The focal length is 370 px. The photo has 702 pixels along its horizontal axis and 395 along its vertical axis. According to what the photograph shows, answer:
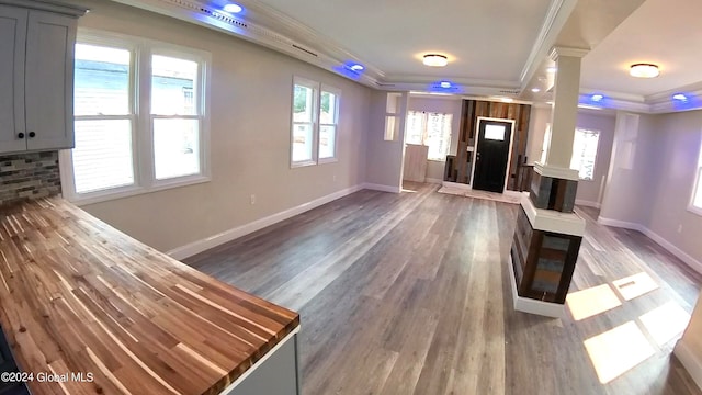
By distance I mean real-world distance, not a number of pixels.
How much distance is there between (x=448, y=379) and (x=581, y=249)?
421 cm

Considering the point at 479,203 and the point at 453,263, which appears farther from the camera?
the point at 479,203

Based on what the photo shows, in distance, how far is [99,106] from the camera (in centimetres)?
302

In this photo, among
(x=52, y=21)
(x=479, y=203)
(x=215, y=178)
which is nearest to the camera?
(x=52, y=21)

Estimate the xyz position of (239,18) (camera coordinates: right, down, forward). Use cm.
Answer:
(-108, -174, 356)

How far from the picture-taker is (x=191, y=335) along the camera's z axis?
103cm

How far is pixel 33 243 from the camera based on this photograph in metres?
1.64

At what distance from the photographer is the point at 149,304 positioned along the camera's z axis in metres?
1.17

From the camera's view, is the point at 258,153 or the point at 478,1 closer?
the point at 478,1

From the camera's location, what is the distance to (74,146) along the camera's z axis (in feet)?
7.84

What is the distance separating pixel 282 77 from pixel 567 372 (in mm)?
4625

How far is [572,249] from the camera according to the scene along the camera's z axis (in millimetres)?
3146

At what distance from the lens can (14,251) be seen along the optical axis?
1541 mm

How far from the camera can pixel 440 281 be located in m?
3.84

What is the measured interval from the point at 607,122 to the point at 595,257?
5144 mm

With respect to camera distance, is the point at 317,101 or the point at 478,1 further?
the point at 317,101

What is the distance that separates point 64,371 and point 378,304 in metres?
2.60

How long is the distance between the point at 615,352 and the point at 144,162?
4.26m

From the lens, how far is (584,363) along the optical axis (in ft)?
8.57

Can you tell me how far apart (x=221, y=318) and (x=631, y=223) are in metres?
8.27

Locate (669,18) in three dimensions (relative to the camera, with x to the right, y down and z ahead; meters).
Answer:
(2.35, -1.32, 2.70)

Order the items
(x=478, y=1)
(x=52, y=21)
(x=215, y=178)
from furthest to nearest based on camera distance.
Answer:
(x=215, y=178) > (x=478, y=1) > (x=52, y=21)

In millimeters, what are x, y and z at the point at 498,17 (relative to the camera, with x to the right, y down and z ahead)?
(1353, -1655, 3359)
